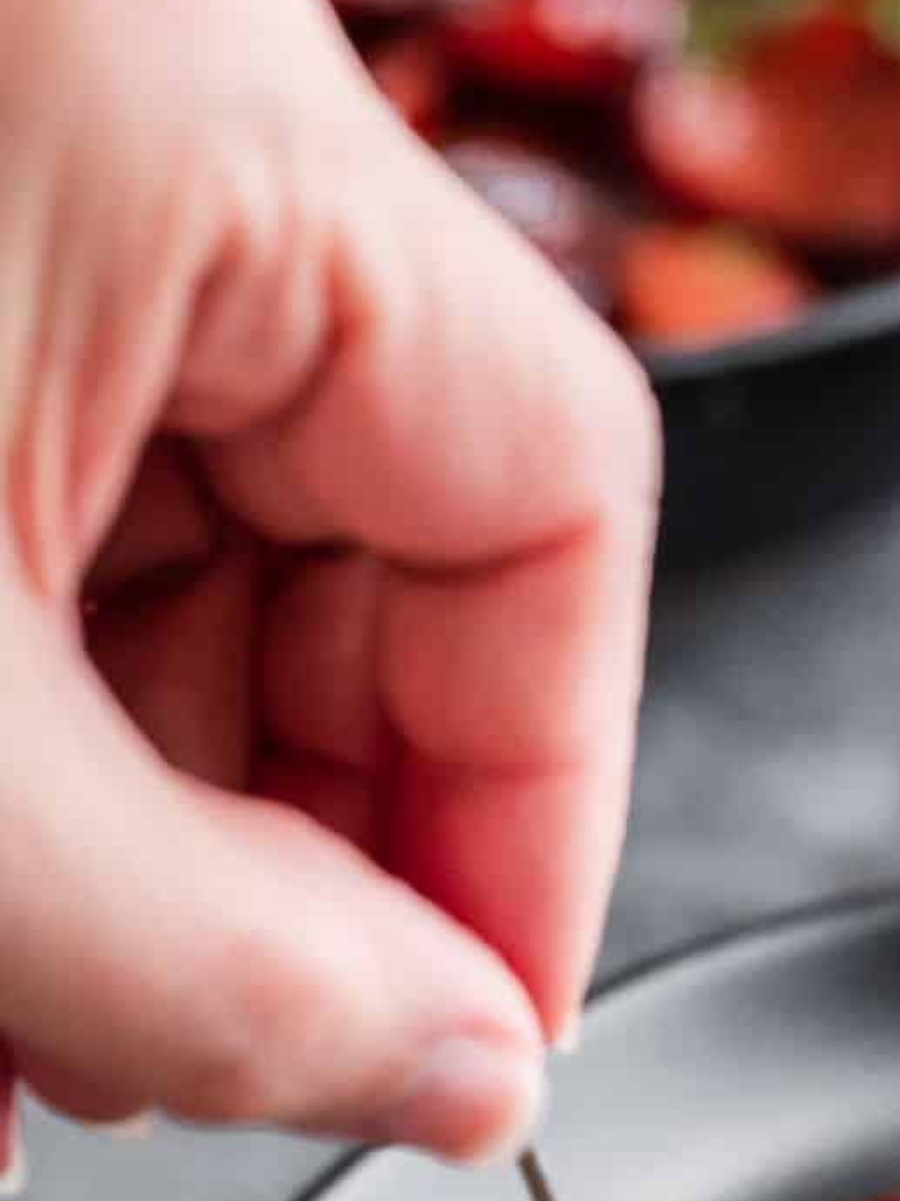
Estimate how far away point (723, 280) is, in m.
0.78
